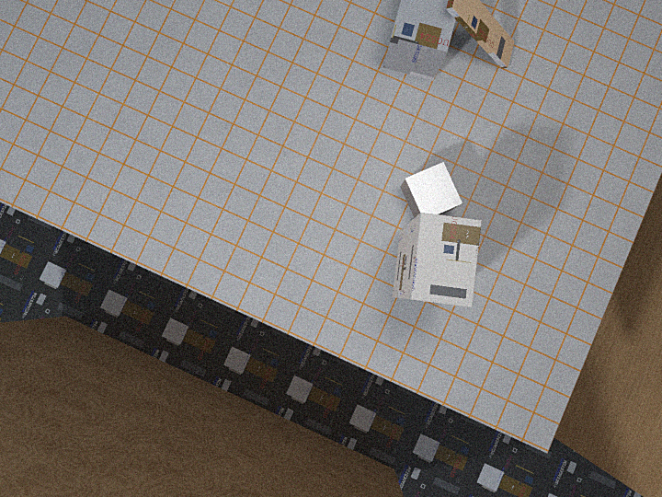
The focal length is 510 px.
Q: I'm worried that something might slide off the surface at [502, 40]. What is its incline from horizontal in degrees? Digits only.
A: 45
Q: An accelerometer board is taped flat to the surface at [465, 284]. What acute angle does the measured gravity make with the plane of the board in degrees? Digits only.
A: 90
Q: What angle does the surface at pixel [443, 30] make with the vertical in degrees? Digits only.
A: 90
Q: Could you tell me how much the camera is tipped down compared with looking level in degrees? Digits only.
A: 85
